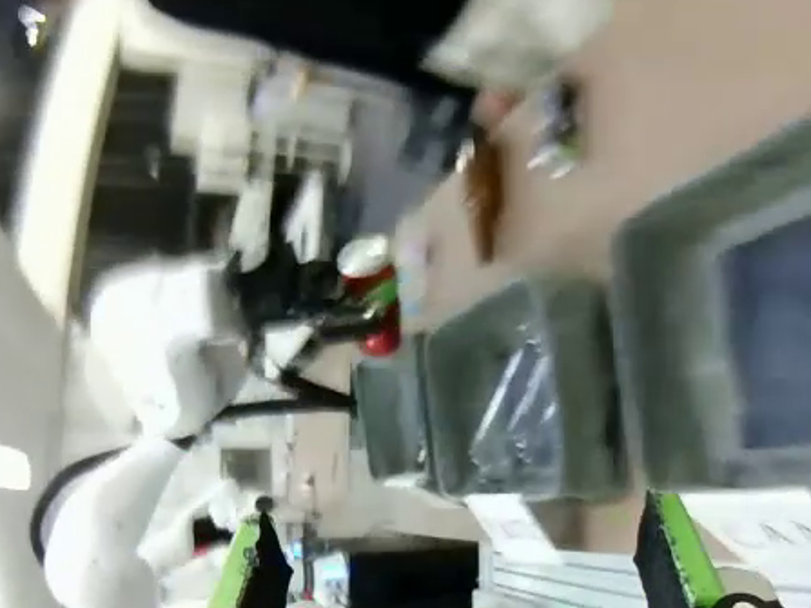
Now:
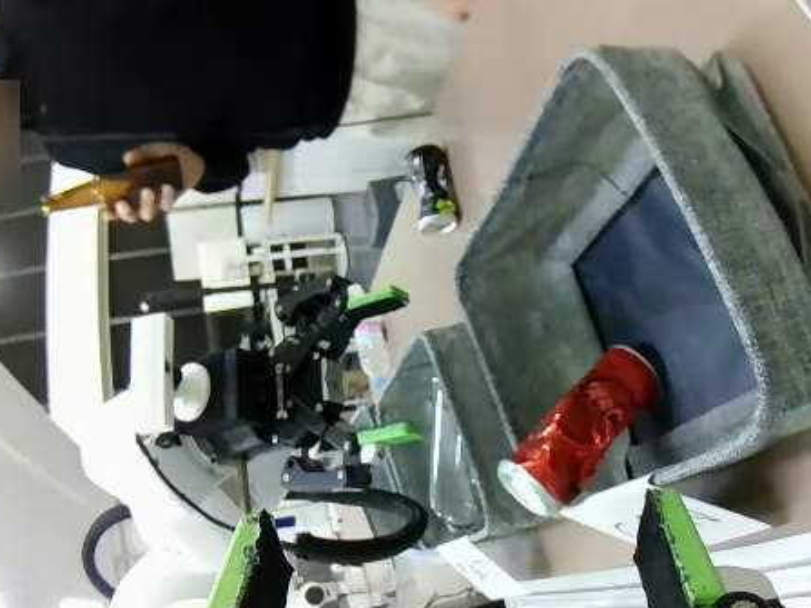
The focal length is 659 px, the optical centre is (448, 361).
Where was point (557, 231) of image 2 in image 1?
[722, 218]
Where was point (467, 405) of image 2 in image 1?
[565, 365]
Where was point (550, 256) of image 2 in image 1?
[704, 239]
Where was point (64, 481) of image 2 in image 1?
[17, 331]
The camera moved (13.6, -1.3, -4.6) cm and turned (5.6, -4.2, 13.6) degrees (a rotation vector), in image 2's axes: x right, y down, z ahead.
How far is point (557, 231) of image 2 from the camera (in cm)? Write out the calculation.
Match in image 1: (722, 218)
Lens distortion: too large to triangulate
Depth by eye ≈ 51.6 cm
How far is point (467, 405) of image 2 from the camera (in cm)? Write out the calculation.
Match in image 1: (565, 365)
Lens distortion: small
Corrected for the turn = (565, 365) rotated by (-5.6, 4.2, -13.6) degrees = (621, 396)
Parallax in x = 621 − 467 = 154 px
Pixels from centre = 621 − 448 = 173 px
Depth = (focal length × move right − pixels from centre × move ahead) ÷ parallax = (659 × 13.6 − 173 × (-4.6)) ÷ 154 = (8962.4 − (-795.8)) ÷ 154 = 9758.2 ÷ 154 = 63.4 cm
